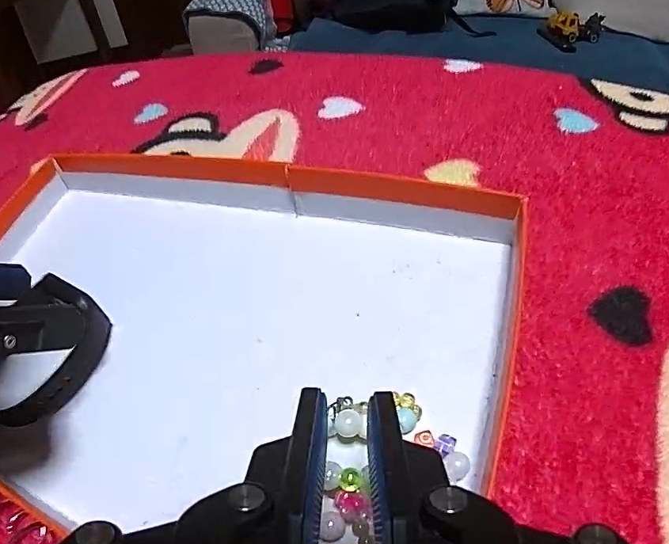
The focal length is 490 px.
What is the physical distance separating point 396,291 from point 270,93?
0.22 m

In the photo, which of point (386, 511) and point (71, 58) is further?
point (71, 58)

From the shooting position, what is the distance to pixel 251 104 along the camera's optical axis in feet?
1.17

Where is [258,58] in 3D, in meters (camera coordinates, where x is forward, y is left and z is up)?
(0.419, 0.071, 0.198)

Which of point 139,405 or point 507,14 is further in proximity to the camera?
point 507,14

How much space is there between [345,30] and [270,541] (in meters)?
1.38

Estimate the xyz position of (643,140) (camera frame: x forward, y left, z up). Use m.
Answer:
(0.271, -0.207, 0.089)

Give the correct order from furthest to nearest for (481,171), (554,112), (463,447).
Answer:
1. (554,112)
2. (481,171)
3. (463,447)

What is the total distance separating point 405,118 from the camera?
0.31m

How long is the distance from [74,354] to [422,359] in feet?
0.50

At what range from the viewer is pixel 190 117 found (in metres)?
0.36

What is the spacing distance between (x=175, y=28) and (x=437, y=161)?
2.53m

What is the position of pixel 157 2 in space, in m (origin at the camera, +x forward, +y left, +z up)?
(2.142, 0.927, 1.403)

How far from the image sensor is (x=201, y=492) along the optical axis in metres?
0.17

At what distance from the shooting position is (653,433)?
0.510 ft

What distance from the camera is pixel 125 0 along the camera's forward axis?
6.680 ft

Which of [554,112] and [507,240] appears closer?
[507,240]

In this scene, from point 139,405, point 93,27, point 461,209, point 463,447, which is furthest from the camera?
point 93,27

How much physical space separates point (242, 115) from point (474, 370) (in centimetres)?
25.6

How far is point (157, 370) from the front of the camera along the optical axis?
20.4 cm

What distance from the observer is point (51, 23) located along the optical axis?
2194 mm

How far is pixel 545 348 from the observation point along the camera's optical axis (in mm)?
191

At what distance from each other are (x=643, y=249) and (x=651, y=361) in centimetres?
6.4
